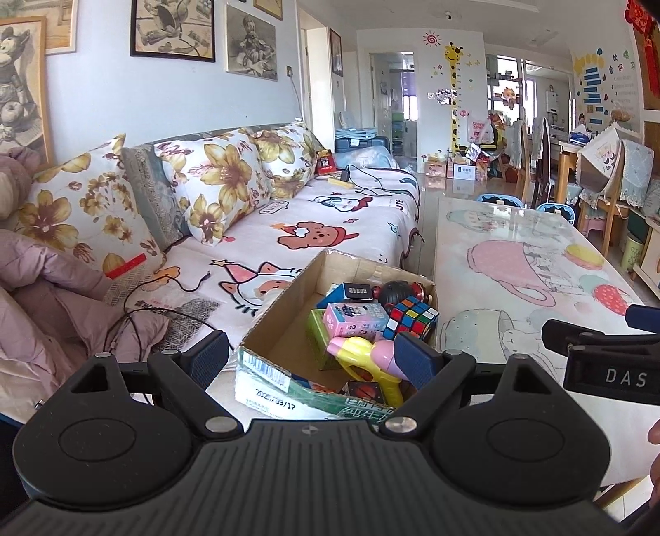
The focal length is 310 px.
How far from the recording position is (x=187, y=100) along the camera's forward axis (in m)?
1.051

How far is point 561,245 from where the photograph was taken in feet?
2.181

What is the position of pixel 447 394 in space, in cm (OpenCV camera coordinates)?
(3.6, 3.5, 7.1)

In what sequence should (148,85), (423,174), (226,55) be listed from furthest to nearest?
(423,174)
(226,55)
(148,85)

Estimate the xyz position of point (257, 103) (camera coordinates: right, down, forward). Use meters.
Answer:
(-0.307, -0.881, 1.517)

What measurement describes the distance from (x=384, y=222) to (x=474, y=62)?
361.8 centimetres

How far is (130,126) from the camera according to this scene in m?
0.827

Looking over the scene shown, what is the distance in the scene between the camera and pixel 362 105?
3.667 metres

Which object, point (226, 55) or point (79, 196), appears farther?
point (226, 55)

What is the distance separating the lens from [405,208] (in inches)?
50.23

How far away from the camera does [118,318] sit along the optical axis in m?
0.344

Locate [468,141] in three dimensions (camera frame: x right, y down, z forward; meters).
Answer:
(2.040, -1.605, 3.440)

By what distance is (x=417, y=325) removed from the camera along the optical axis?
0.254 metres

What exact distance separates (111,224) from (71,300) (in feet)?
0.750

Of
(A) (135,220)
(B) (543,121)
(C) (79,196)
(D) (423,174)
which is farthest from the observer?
(D) (423,174)

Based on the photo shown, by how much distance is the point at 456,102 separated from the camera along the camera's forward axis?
3.296m

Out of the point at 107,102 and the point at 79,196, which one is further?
the point at 107,102

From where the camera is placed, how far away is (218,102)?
4.010 feet

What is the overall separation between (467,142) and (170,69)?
3714 mm

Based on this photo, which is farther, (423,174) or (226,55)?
(423,174)

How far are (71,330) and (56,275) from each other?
0.066m

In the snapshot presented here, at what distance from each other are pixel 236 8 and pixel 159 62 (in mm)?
664

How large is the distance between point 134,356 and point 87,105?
0.820 meters
